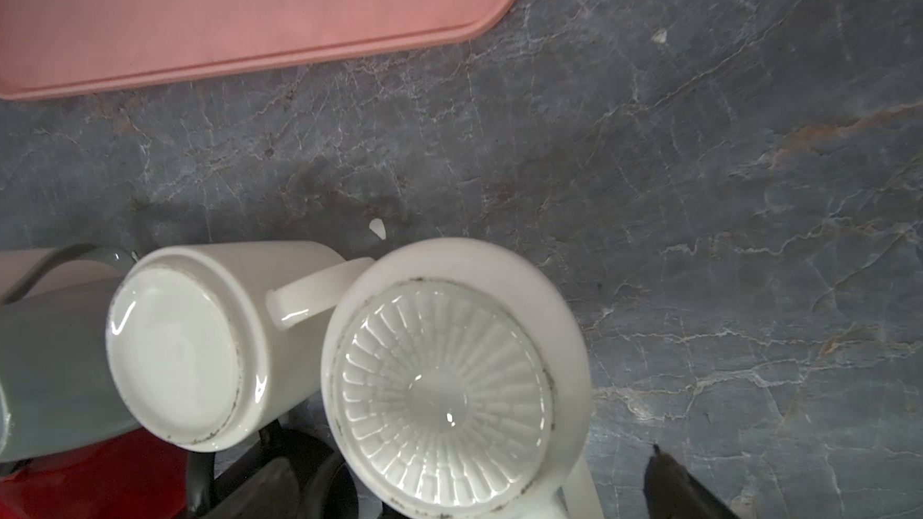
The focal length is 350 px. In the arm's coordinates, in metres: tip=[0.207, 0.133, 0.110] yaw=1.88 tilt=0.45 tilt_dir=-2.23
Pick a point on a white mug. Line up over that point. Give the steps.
White mug: pixel (453, 389)
Where the gripper would land: (472, 464)
Gap right in the image ≈ -0.006 m
Gap up in the image ≈ 0.020 m
Image right, in the arm's axes = (cos(yaw), sin(yaw)) = (cos(1.88), sin(1.88)) = (-0.304, 0.953)
Image up, in the arm's axes = (-sin(yaw), cos(yaw)) = (-0.953, -0.304)
Move = gap right × image right + gap up × image up = -0.006 × (-0.304, 0.953) + 0.020 × (-0.953, -0.304) = (-0.017, -0.012) m
Goal = tip + move = (0.207, 0.133) + (-0.017, -0.012) = (0.190, 0.121) m
Distance to move = √((-0.017)² + (-0.012)²) = 0.021 m
Already lined up (within 0.02 m)? 0.021 ≥ 0.02, so no
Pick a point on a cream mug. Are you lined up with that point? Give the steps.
Cream mug: pixel (176, 347)
Where the gripper would land: (472, 464)
Gap right in the image ≈ -0.124 m
Gap up in the image ≈ 0.020 m
Image right, in the arm's axes = (cos(yaw), sin(yaw)) = (cos(1.88), sin(1.88)) = (-0.304, 0.953)
Image up, in the arm's axes = (-sin(yaw), cos(yaw)) = (-0.953, -0.304)
Move = gap right × image right + gap up × image up = -0.124 × (-0.304, 0.953) + 0.020 × (-0.953, -0.304) = (0.019, -0.124) m
Goal = tip + move = (0.207, 0.133) + (0.019, -0.124) = (0.226, 0.009) m
Distance to move = √(0.019² + (-0.124)²) = 0.125 m
Lined up (within 0.02 m)? 0.125 ≥ 0.02, so no
